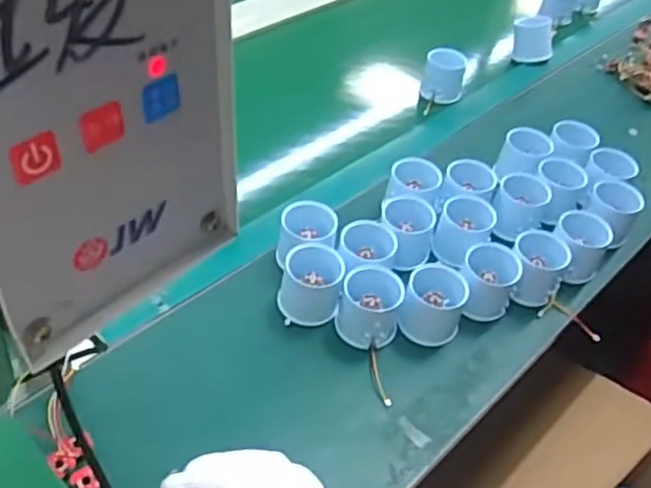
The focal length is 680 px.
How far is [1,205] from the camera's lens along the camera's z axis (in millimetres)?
163

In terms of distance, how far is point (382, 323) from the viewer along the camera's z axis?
1.900ft

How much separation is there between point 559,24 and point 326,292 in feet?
2.548

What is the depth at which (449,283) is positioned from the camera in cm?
60.2

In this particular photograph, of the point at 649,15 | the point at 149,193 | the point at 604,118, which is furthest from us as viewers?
the point at 649,15

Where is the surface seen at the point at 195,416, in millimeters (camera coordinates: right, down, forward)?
(-113, 150, 589)

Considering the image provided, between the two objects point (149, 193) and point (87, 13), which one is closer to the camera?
point (87, 13)

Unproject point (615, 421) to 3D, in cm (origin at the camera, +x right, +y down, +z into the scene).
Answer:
(38.5, 23.5, 90.1)

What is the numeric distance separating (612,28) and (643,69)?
148mm

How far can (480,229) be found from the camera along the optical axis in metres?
0.664

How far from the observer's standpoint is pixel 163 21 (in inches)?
6.69

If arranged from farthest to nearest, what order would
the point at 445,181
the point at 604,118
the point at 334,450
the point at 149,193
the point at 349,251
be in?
the point at 604,118, the point at 445,181, the point at 349,251, the point at 334,450, the point at 149,193

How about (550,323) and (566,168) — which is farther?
(566,168)

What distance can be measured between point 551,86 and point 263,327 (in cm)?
60.4

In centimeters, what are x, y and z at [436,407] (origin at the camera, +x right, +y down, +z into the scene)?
(9.1, 13.4, 55.7)

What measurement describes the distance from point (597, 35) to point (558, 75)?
0.571 ft

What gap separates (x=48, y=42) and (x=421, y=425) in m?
0.461

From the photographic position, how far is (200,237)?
9.03 inches

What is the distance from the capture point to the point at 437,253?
677 millimetres

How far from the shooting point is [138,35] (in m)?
0.167

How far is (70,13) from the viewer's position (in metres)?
0.150

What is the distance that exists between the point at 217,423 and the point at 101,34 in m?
0.478

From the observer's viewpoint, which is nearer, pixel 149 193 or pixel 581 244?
pixel 149 193
